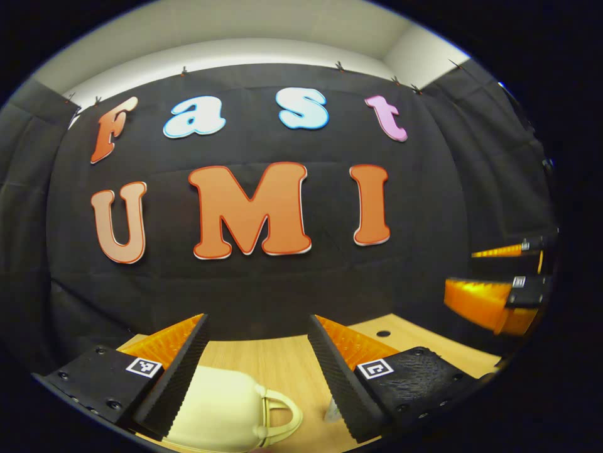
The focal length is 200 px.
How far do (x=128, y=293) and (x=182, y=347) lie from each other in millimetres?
632

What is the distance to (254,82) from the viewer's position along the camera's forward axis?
18.73 inches

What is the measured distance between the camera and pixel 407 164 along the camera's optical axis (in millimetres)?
605

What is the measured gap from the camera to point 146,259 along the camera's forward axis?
1.447ft

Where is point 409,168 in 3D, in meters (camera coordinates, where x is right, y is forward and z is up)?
(0.396, 0.607, 0.225)

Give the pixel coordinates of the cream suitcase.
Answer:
(223, 412)

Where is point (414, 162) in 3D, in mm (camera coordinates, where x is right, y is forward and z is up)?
(429, 611, 257)

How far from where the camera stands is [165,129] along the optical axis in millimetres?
420

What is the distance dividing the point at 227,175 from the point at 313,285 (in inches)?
16.64

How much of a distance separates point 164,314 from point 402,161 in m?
0.987

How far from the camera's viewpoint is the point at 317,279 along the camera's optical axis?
0.562 meters

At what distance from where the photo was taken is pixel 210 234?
472 mm

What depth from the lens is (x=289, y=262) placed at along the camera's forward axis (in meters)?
0.540

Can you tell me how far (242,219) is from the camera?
0.485 m

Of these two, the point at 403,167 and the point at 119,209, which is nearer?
the point at 119,209

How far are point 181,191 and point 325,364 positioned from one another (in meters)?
0.526
